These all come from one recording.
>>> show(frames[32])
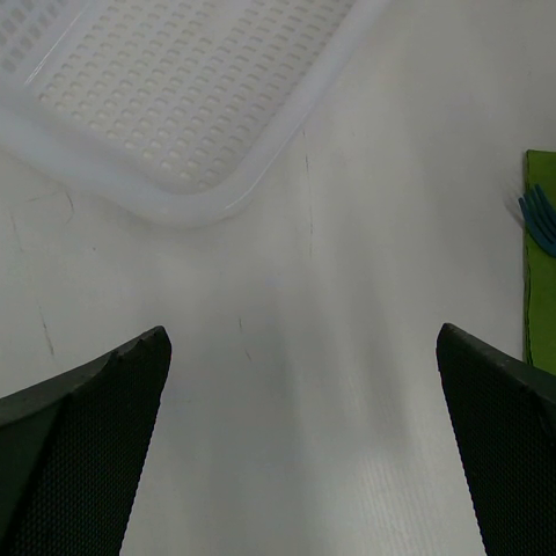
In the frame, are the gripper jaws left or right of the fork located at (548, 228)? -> Left
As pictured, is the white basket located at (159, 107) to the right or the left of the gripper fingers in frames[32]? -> Left
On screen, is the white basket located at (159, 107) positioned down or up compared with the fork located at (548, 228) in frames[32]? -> Up
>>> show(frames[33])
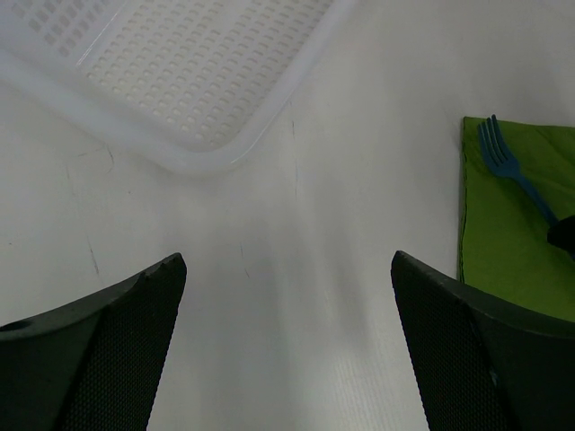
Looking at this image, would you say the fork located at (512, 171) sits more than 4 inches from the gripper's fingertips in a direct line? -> Yes
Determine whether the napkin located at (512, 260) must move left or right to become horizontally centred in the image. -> Left
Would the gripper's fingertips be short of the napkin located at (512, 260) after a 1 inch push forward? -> Yes
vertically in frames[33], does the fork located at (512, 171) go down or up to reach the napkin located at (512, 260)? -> Down
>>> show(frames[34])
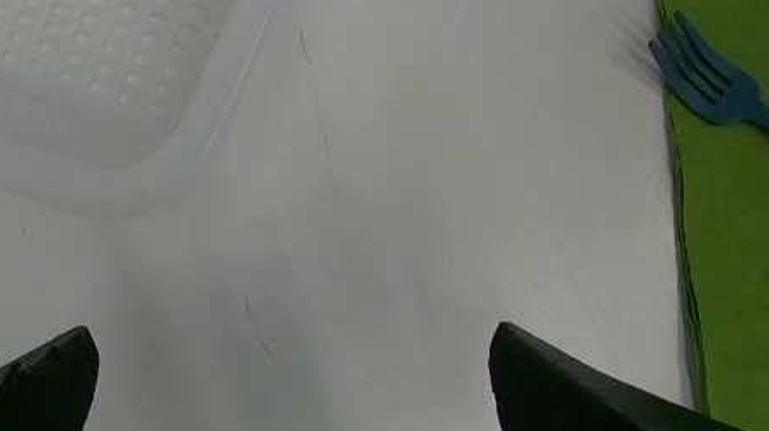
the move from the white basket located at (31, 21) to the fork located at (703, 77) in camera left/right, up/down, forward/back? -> 10.9 inches right; 1.6 inches down; 2.2 inches back
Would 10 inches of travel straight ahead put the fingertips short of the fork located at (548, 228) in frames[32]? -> No
